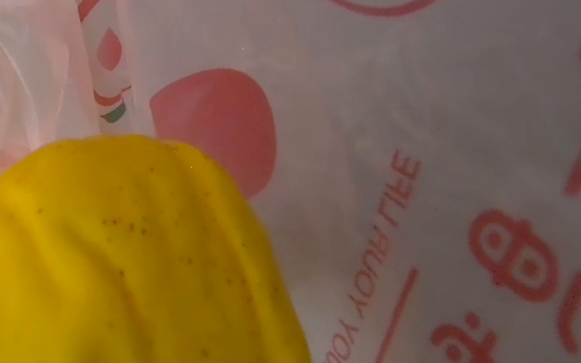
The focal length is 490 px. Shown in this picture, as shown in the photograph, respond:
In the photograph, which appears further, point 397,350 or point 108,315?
point 397,350

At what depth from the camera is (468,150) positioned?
11.0 centimetres

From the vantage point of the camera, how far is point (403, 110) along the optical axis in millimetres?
118

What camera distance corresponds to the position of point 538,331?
11.1 cm

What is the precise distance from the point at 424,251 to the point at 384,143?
2.3 cm

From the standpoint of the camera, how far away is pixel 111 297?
0.231ft

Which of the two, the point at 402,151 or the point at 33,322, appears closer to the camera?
the point at 33,322

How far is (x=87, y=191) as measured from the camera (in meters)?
0.08

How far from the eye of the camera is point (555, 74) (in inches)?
3.81

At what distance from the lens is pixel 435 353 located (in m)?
0.13

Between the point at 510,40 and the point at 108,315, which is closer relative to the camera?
the point at 108,315

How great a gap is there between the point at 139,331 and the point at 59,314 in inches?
0.47

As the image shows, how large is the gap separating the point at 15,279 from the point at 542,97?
0.300 feet

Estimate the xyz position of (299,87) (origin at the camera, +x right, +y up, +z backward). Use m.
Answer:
(0.001, 0.024, -0.138)

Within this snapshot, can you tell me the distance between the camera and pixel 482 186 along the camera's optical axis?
4.35 inches

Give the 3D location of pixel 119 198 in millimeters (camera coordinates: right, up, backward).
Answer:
(-29, -3, -80)

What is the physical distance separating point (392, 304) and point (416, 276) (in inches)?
0.42

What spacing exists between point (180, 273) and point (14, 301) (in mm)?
26

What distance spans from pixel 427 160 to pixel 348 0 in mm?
37

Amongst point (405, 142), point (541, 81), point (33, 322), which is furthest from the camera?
point (405, 142)

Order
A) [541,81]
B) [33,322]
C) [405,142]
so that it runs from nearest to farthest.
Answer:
[33,322] → [541,81] → [405,142]

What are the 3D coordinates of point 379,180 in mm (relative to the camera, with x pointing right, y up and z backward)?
(19, 1, -127)

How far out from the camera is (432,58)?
0.361ft
